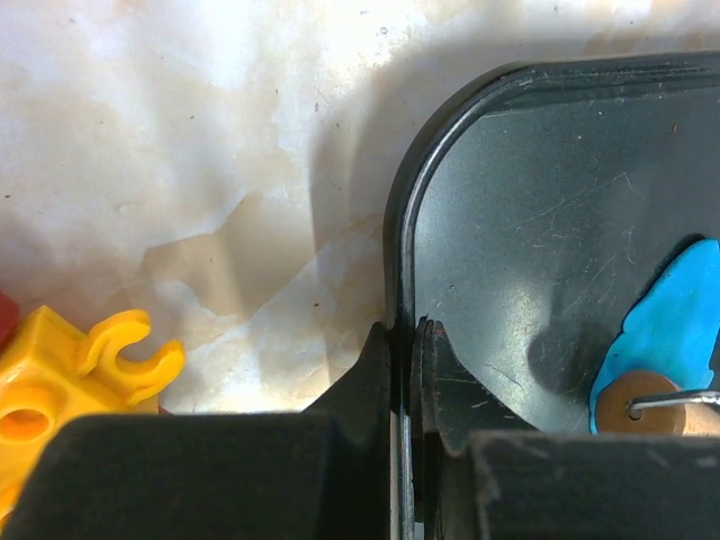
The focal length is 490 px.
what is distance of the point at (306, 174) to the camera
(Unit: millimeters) 120
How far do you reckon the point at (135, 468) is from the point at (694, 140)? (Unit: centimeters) 20.1
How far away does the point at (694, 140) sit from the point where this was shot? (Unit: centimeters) 16.6
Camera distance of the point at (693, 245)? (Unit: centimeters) 19.2
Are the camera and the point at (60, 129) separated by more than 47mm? yes
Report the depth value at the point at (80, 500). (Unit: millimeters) 32
